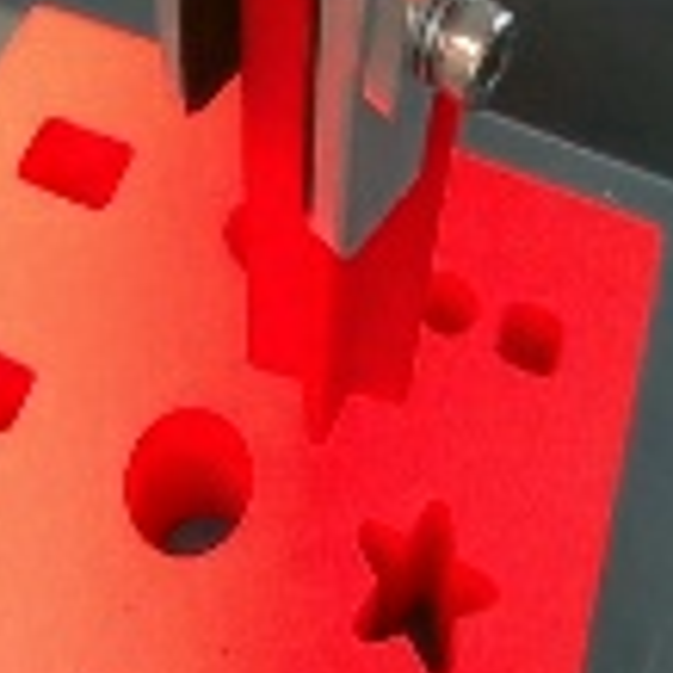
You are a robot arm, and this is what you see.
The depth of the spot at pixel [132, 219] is 30.7 cm.
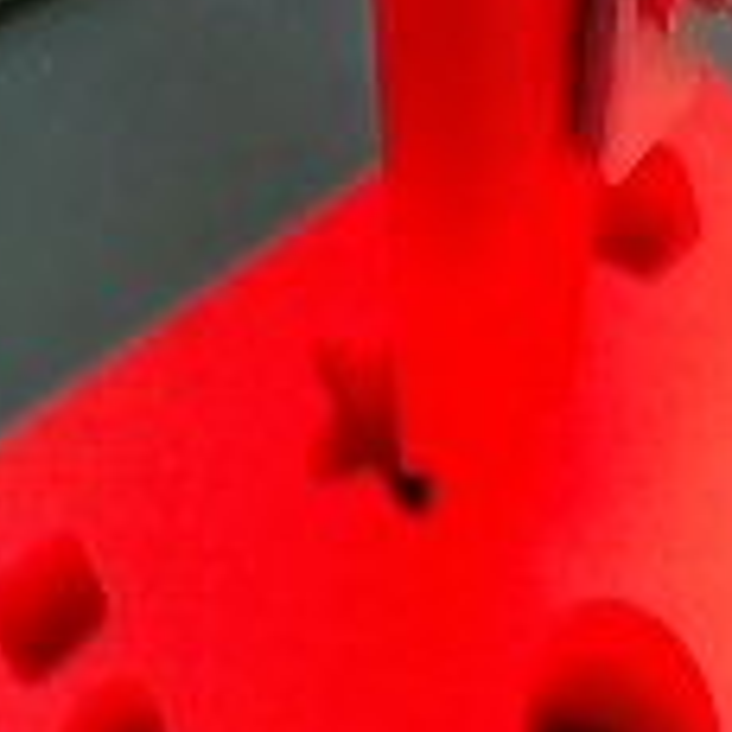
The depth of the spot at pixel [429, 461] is 18.7 cm.
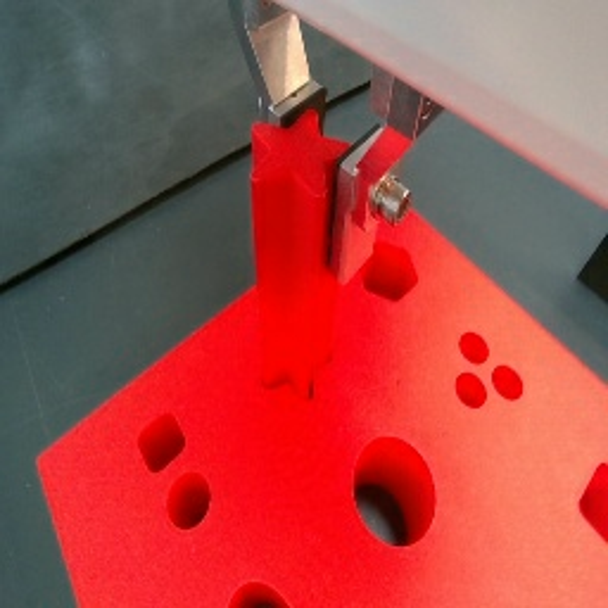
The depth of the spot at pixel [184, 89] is 32.0 cm.
